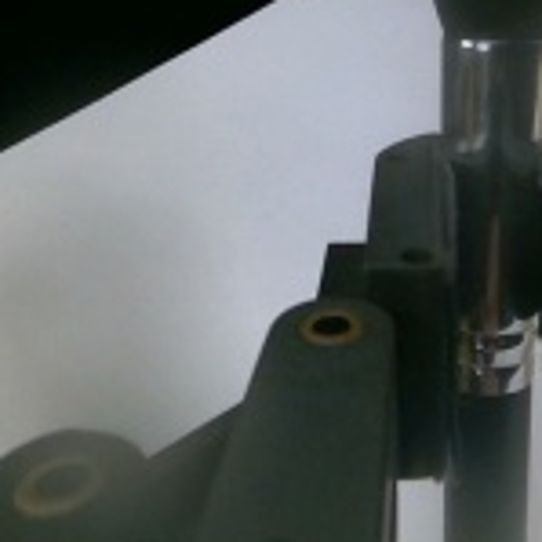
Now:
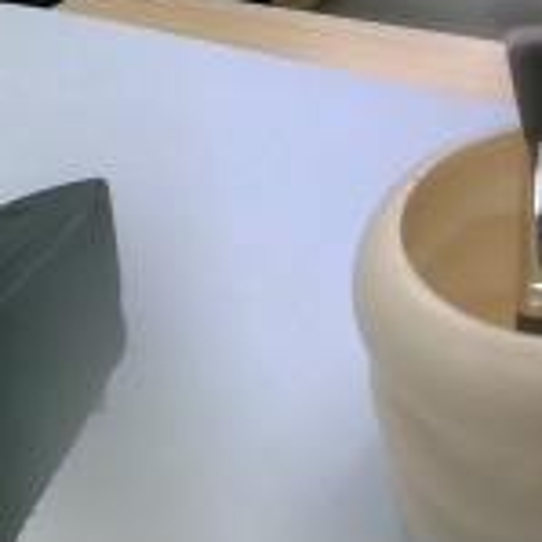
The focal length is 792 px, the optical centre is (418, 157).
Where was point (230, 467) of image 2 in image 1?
out of view
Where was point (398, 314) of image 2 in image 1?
out of view
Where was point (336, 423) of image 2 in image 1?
out of view
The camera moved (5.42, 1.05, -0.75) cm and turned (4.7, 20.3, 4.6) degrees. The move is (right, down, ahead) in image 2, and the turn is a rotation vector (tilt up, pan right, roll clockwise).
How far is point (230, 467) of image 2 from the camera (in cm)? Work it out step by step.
Same point in image 1: out of view, so can't triangulate
Estimated depth ≈ 25.1 cm
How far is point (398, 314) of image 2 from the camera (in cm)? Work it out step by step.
Same point in image 1: out of view, so can't triangulate
Estimated depth ≈ 17.2 cm
